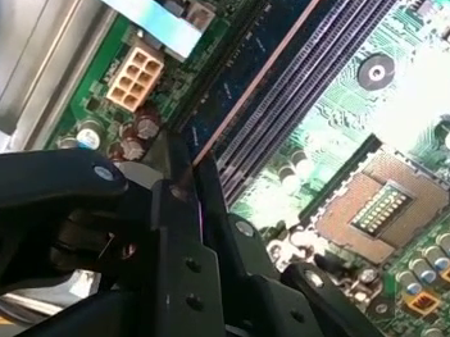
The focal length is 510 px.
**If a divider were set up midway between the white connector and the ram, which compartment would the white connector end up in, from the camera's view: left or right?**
Left.

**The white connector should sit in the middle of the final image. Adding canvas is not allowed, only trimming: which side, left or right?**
Right.

